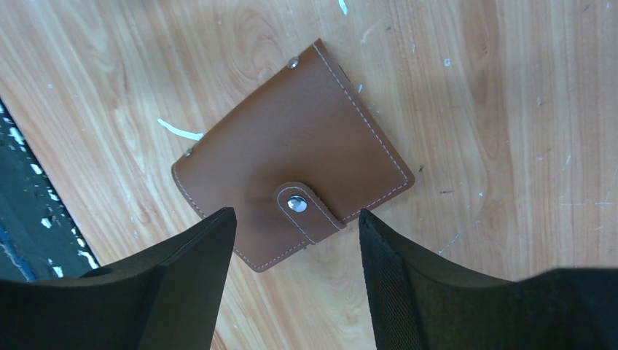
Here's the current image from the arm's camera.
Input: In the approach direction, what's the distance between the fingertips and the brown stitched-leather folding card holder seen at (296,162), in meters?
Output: About 0.022 m.
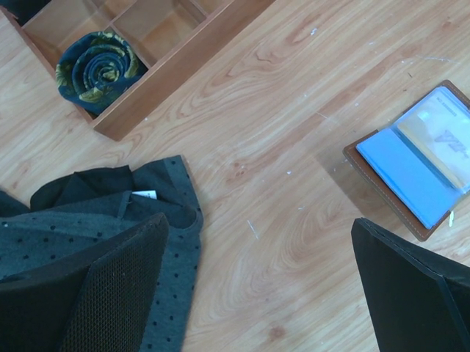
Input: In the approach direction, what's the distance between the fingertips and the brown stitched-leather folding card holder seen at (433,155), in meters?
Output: About 0.136 m.
